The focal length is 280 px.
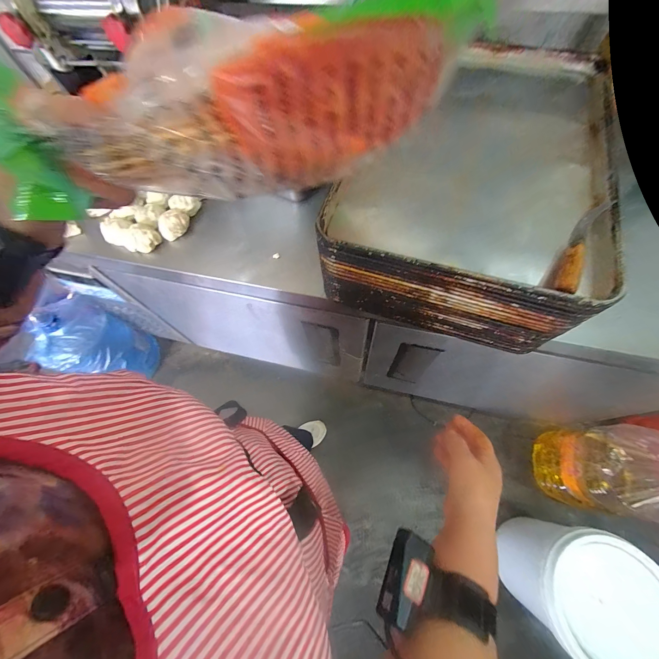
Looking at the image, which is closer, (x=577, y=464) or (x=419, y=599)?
(x=419, y=599)

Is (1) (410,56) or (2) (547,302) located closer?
(1) (410,56)

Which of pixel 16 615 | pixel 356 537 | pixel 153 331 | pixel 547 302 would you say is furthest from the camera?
pixel 153 331

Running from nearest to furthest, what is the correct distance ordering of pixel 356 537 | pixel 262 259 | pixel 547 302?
1. pixel 547 302
2. pixel 262 259
3. pixel 356 537

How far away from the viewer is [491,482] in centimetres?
31.9

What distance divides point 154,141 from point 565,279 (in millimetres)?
453

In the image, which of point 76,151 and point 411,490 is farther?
point 411,490

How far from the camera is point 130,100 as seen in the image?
207 mm

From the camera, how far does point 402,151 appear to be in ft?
1.818

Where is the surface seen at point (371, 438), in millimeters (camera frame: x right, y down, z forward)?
(185, 476, 1240)

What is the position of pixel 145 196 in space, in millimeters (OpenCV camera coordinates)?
(-450, -326, 693)

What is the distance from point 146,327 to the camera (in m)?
1.186

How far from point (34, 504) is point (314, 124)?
0.290 m

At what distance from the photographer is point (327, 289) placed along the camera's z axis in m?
0.542

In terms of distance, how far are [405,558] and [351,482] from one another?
1.001m

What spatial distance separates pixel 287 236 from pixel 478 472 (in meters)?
0.572

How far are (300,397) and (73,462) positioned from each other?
47.24 inches

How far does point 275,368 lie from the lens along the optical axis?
1.363m

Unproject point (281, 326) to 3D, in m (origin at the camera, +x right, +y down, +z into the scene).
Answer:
(-0.135, -0.009, 0.803)

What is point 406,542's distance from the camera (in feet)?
0.904

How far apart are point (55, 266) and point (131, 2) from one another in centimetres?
67.1

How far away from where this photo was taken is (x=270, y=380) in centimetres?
136.4

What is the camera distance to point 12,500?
0.135m
